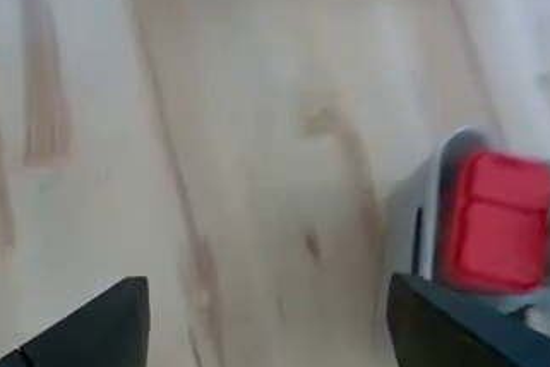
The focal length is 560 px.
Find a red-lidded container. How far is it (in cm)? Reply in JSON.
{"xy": [499, 198], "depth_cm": 26.5}
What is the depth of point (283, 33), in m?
0.37
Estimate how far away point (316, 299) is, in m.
0.34
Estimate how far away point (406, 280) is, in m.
0.10
